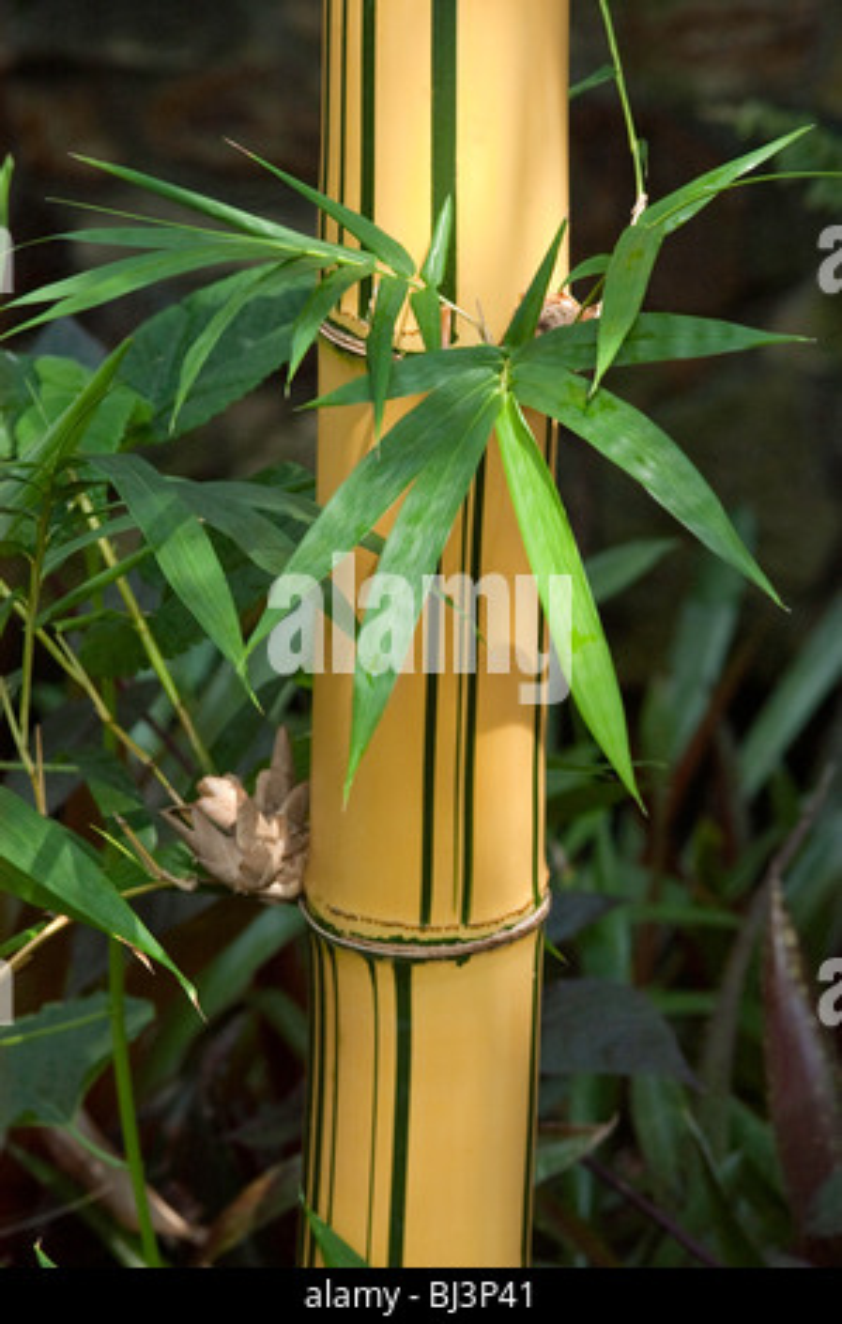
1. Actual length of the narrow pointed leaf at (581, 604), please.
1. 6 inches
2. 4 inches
1.
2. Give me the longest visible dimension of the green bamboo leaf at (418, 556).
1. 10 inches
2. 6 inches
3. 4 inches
2.
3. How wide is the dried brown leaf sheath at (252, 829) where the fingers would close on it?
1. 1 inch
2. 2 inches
2.
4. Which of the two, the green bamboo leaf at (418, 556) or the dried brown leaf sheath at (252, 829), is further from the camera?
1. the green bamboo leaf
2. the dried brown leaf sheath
2.
